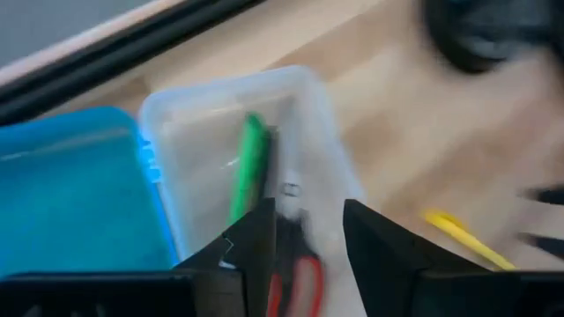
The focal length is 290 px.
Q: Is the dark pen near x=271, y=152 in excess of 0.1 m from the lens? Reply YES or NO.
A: YES
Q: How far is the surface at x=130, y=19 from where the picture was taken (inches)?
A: about 9 in
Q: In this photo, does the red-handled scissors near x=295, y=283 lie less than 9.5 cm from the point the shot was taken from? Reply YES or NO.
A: NO
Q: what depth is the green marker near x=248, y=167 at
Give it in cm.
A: about 22 cm
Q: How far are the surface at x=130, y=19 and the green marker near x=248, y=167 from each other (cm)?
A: about 15 cm
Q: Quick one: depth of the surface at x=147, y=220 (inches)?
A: about 8 in
